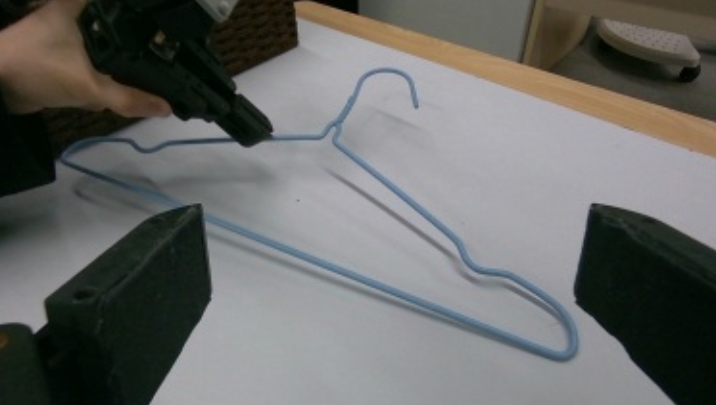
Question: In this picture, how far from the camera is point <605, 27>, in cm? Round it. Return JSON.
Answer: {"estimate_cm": 159}

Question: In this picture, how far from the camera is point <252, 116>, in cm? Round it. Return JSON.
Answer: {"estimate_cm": 31}

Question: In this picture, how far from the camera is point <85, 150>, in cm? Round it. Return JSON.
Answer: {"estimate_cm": 39}

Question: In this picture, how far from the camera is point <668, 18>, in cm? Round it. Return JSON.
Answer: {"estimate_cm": 112}

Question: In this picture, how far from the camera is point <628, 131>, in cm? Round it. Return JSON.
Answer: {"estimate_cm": 37}

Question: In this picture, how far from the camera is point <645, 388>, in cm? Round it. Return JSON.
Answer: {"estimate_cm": 21}

